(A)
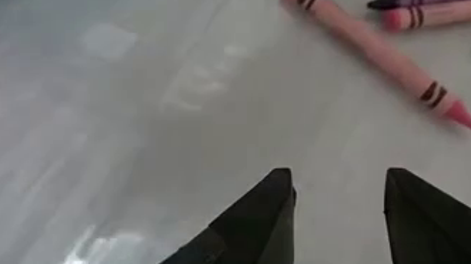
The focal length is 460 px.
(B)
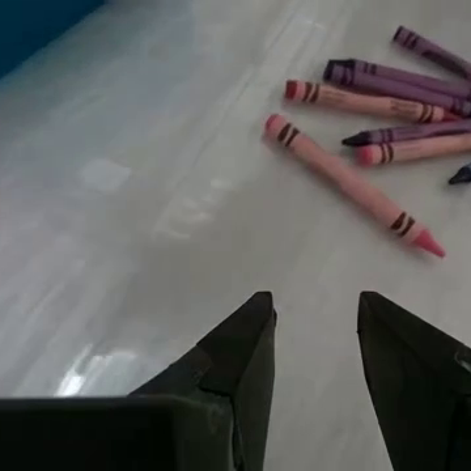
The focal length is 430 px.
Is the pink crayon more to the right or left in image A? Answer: right
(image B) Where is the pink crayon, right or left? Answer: right
